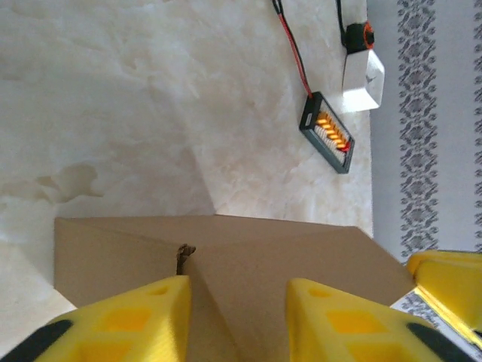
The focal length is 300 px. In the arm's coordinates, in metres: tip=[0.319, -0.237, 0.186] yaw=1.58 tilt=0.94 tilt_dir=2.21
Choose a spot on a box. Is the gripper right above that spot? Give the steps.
Box: at (243, 262)
Going straight down, the gripper lands at: (161, 269)
Gap right in the image ≈ 0.025 m
Gap up in the image ≈ 0.003 m
Image right, in the arm's axes = (cos(yaw), sin(yaw)) = (cos(1.58), sin(1.58)) = (-0.009, 1.000)
Image up, in the arm's axes = (-sin(yaw), cos(yaw)) = (-1.000, -0.009)
Move = gap right × image right + gap up × image up = 0.025 × (-0.009, 1.000) + 0.003 × (-1.000, -0.009) = (-0.003, 0.025) m
New position = tip + move = (0.319, -0.237) + (-0.003, 0.025) = (0.316, -0.212) m
Length of the move = √((-0.003)² + 0.025²) = 0.025 m
Lined up (within 0.02 m)? 0.025 ≥ 0.02, so no
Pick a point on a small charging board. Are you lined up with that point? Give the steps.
Small charging board: at (320, 124)
Going straight down, the gripper lands at: (161, 269)
Gap right in the image ≈ 0.334 m
Gap up in the image ≈ 0.138 m
Image right, in the arm's axes = (cos(yaw), sin(yaw)) = (cos(1.58), sin(1.58)) = (-0.009, 1.000)
Image up, in the arm's axes = (-sin(yaw), cos(yaw)) = (-1.000, -0.009)
Move = gap right × image right + gap up × image up = 0.334 × (-0.009, 1.000) + 0.138 × (-1.000, -0.009) = (-0.141, 0.333) m
New position = tip + move = (0.319, -0.237) + (-0.141, 0.333) = (0.178, 0.096) m
Length of the move = √((-0.141)² + 0.333²) = 0.362 m
Lined up (within 0.02 m)? 0.362 ≥ 0.02, so no
